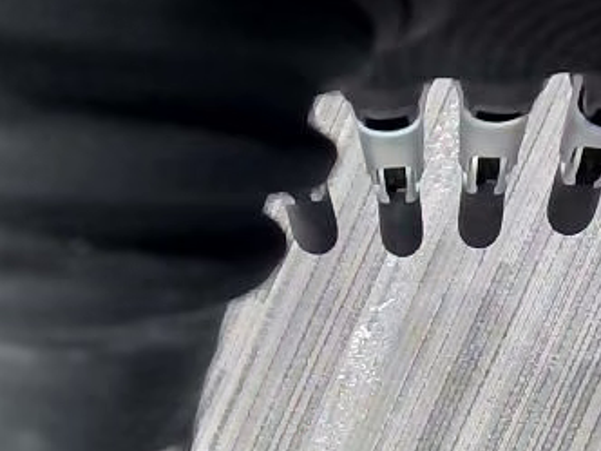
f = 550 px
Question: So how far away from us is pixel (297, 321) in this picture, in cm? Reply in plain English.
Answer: The z-distance from the camera to pixel (297, 321) is 66.4 centimetres.

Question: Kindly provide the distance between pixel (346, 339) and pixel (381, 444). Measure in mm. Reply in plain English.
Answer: The actual distance between pixel (346, 339) and pixel (381, 444) is close to 128 millimetres.

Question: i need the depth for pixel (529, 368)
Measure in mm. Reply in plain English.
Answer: Pixel (529, 368) lies at roughly 529 millimetres from the camera.

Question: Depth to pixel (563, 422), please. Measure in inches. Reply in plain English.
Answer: Relative to the camera, pixel (563, 422) sits at a depth of 19.6 inches.

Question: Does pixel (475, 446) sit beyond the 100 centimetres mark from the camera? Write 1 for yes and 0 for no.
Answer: 0

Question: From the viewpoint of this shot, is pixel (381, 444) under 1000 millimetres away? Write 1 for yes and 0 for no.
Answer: 1

